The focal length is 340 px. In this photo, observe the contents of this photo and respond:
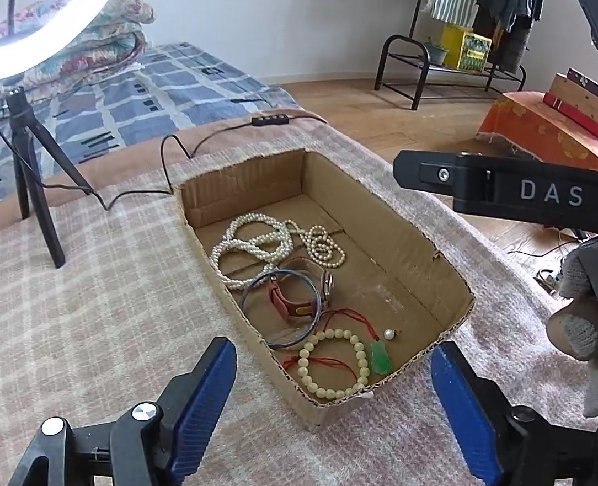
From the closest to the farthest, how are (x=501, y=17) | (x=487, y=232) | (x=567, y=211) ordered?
(x=567, y=211) < (x=487, y=232) < (x=501, y=17)

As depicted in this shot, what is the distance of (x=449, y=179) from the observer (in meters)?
0.13

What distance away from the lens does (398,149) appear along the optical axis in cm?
130.6

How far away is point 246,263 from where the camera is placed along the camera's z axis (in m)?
0.33

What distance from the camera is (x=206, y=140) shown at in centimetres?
52.8

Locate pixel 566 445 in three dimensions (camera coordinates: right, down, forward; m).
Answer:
(0.067, 0.052, 0.055)

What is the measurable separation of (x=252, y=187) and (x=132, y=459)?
1.128ft

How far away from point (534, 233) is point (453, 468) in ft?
3.57

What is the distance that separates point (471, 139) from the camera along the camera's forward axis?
153.0 centimetres

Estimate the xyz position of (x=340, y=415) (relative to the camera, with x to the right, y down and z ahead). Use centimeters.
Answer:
(2.8, 12.2, 21.7)

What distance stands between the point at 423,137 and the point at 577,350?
1.51 metres

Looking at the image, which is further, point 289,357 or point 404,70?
point 404,70

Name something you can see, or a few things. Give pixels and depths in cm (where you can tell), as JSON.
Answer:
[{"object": "dark bangle", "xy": [286, 311]}, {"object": "green pendant", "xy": [380, 358], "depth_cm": 26.2}, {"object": "cream bead bracelet", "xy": [334, 363]}, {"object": "open cardboard box", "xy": [435, 257], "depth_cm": 28.6}, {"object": "long pearl necklace", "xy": [252, 245]}]

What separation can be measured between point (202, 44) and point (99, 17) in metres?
0.79

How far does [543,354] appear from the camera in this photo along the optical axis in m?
0.27

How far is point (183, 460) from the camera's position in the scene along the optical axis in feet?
0.22

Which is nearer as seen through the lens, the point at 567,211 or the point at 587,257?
the point at 567,211

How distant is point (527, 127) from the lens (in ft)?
4.14
